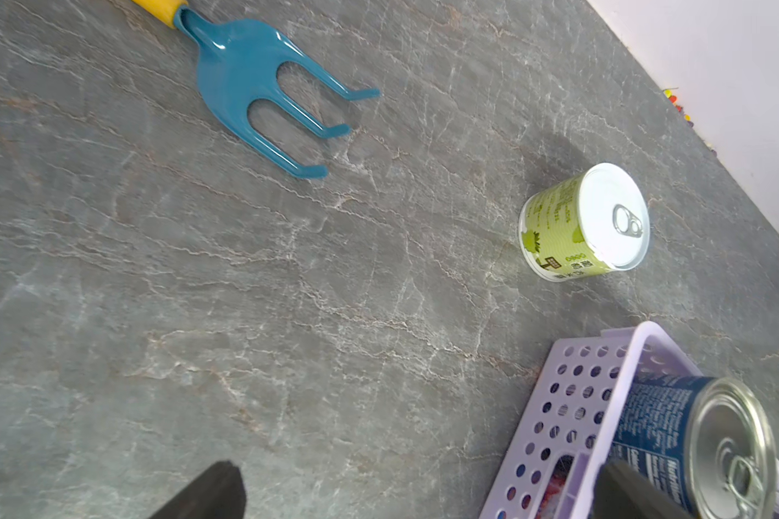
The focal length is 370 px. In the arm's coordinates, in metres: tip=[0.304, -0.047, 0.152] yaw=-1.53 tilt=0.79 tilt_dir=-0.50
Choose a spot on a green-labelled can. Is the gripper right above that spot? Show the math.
Green-labelled can: pixel (585, 221)
Where the gripper would land: (302, 404)
Offset right in the image ≈ 0.172 m
Offset up in the image ≈ 0.110 m
Image right, in the arm's axes = (cos(yaw), sin(yaw)) = (cos(-1.53), sin(-1.53)) = (0.041, -0.999)
Image up, in the arm's axes = (-sin(yaw), cos(yaw)) = (0.999, 0.041)
Move = offset right · image right + offset up · image up = 0.172 · (0.041, -0.999) + 0.110 · (0.999, 0.041) = (0.117, -0.167) m
Goal = tip + move = (0.304, -0.047) + (0.117, -0.167) = (0.421, -0.214) m
Length of the move = √(0.117² + (-0.167)²) = 0.204 m
Lined up (within 0.02 m)? 0.204 ≥ 0.02, so no
